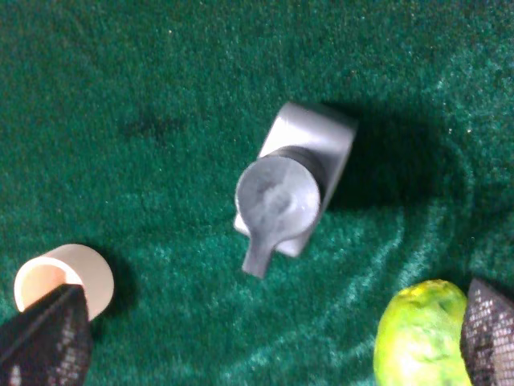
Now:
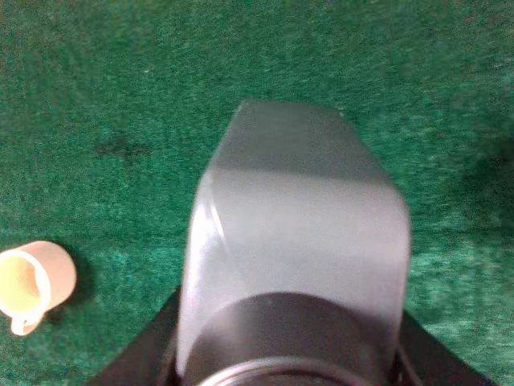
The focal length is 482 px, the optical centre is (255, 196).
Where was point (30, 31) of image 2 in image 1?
[28, 2]
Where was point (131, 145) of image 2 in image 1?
[161, 122]
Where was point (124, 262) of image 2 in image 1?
[167, 258]
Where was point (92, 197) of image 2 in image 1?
[123, 187]
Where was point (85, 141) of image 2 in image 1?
[107, 123]
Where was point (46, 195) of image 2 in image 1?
[68, 192]
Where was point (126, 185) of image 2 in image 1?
[160, 169]
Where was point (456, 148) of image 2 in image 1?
out of view
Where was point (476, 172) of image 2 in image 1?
out of view
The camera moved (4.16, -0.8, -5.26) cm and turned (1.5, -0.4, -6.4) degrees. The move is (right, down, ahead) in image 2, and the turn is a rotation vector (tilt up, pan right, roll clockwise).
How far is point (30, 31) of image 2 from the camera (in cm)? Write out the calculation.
Same point in image 1: (28, 2)
Lens distortion: small
Corrected for the turn = (28, 2) rotated by (-1.5, 0.4, 6.4) degrees = (56, -6)
Shift in y = -6 - 31 = -37 px
Pixels from centre = -6 - 196 = -202 px
Depth = (focal length · move down - pixels from centre · move ahead) / shift = (482 · (-0.8) - (-202) · (-5.26)) / (-37) = (-385.6 - 1062.52) / (-37) = -1448.12 / (-37) = 39.1 cm
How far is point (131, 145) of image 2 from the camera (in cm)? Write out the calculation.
Same point in image 1: (161, 122)
Lens distortion: small
Corrected for the turn = (161, 122) rotated by (-1.5, 0.4, 6.4) degrees = (173, 125)
Shift in x = 173 - 131 = 42 px
Pixels from centre = 173 - 255 = -82 px
Depth = (focal length · move right - pixels from centre · move ahead) / shift = (482 · 4.16 - (-82) · (-5.26)) / 42 = (2005.12 - 431.32) / 42 = 1573.8 / 42 = 37.5 cm
